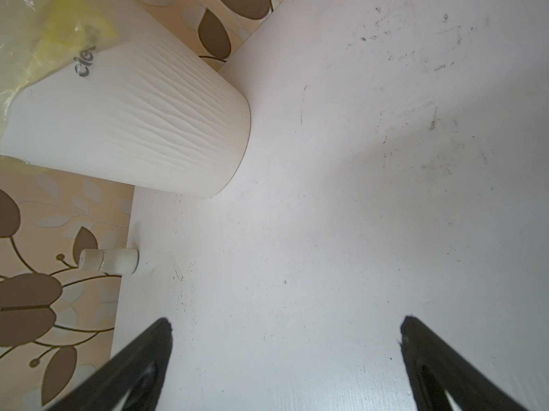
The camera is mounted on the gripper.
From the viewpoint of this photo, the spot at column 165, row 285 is 51.0 cm away.
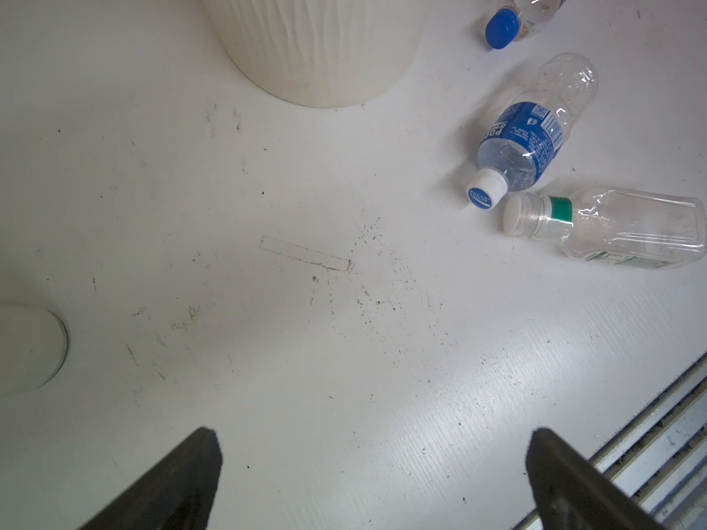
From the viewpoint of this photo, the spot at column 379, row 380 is 28.3 cm away.
